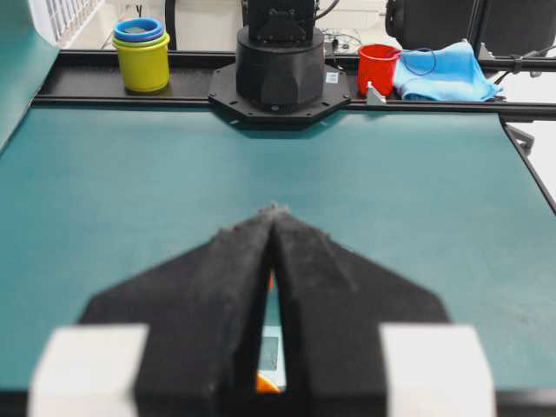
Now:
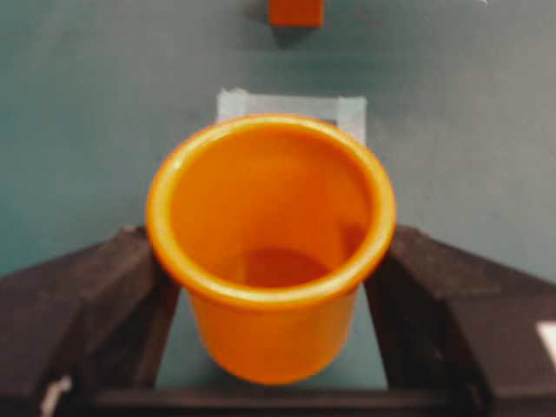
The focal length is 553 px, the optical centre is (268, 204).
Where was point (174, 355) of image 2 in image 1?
out of view
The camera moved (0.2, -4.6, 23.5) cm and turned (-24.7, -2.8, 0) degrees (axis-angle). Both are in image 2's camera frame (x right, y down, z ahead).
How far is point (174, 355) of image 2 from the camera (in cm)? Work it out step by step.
Same point in image 1: out of view, so can't triangulate
Depth ≈ 18.4 cm
